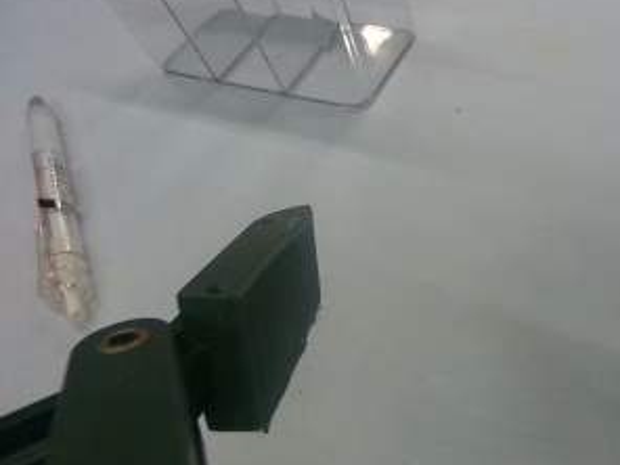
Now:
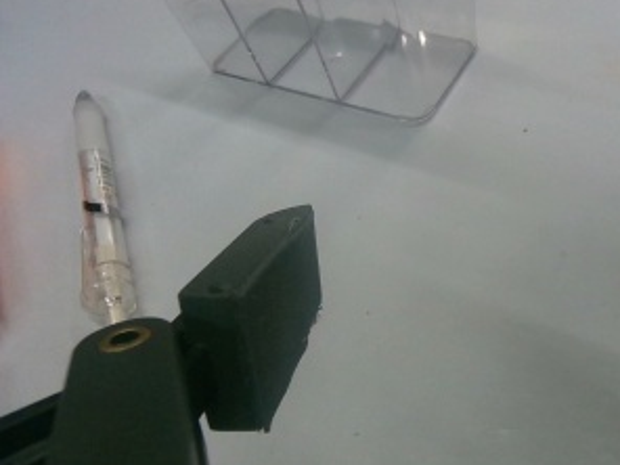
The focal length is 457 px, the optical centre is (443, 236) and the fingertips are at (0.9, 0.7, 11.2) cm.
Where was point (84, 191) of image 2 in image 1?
[38, 189]
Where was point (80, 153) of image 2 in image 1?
[33, 154]
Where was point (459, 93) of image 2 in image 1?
[398, 79]
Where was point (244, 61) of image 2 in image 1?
[192, 61]
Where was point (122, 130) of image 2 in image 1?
[75, 131]
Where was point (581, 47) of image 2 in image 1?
[512, 30]
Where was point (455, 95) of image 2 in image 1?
[394, 81]
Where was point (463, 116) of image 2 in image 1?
[403, 100]
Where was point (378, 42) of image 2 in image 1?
[319, 37]
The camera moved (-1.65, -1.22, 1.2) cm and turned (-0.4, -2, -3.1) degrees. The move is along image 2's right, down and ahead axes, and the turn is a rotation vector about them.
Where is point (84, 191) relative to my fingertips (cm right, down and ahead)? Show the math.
Match in image 1: (38, 189)
Lens distortion: small
With the camera's turn undone = (38, 189) rotated by (0.4, 2, 3.1) degrees = (68, 166)
Parallax in y = 166 - 191 = -25 px
Pixels from centre = 166 - 236 = -70 px
Depth = (focal length × move down - pixels from centre × move ahead) / parallax = (457 × (-1.22) - (-70) × 1.2) / (-25) = (-557.54 - (-84)) / (-25) = -473.54 / (-25) = 18.9 cm
Right of the camera ≈ -15.0 cm
Down from the camera ≈ -1.9 cm
Offset = (right, down, depth) - fingertips = (-15.0, -1.9, 18.9) - (0.9, 0.7, 11.2) = (-15.9, -2.6, 7.7) cm
Between the fingers? no
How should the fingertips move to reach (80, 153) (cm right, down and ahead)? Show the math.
Match in image 1: (33, 154)
Lens distortion: small
With the camera's turn undone = (33, 154) rotated by (0.4, 2, 3.1) degrees = (65, 132)
Parallax in y = 132 - 153 = -21 px
Pixels from centre = 132 - 236 = -104 px
Depth = (focal length × move down - pixels from centre × move ahead) / parallax = (457 × (-1.22) - (-104) × 1.2) / (-21) = (-557.54 - (-124.8)) / (-21) = -432.74 / (-21) = 20.6 cm
Right of the camera = (x - centre x) × depth / focal length = (80 - 443) × 20.6 / 457 = -16.4 cm
Down from the camera = (y - centre y) × depth / focal length = (153 - 236) × 20.6 / 457 = -3.7 cm
Offset = (right, down, depth) - fingertips = (-16.4, -3.7, 20.6) - (0.9, 0.7, 11.2) = (-17.3, -4.4, 9.4) cm
Between the fingers? no
